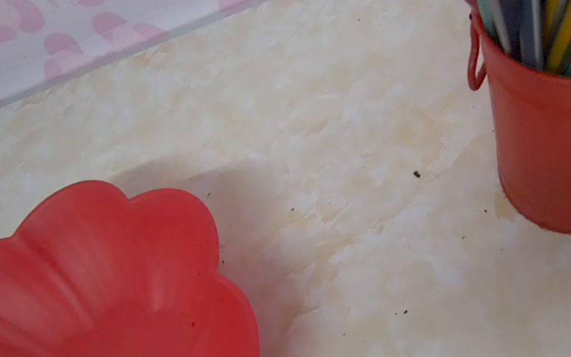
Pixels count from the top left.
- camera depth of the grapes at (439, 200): not visible
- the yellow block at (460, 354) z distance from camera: can't see any yellow block
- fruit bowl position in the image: (23, 286)
